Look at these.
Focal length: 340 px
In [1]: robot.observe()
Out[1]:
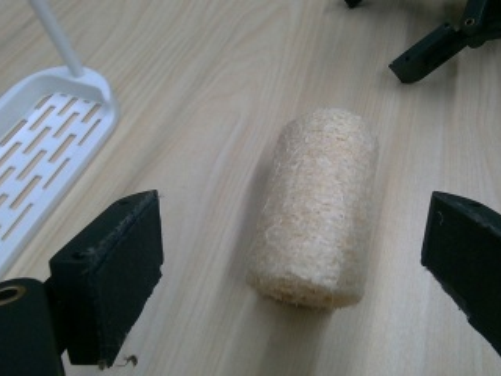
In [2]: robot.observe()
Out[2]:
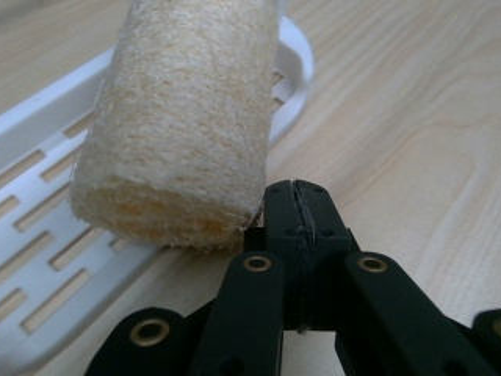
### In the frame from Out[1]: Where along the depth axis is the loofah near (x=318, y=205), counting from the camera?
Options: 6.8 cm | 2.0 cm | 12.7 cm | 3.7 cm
12.7 cm

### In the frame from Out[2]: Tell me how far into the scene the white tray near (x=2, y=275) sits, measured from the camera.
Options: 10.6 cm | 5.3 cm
10.6 cm

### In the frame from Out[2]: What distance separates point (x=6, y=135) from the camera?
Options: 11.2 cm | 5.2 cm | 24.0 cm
11.2 cm

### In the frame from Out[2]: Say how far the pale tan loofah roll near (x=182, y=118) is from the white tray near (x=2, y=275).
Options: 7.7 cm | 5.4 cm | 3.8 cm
7.7 cm

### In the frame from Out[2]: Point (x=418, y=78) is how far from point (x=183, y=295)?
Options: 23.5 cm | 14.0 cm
14.0 cm

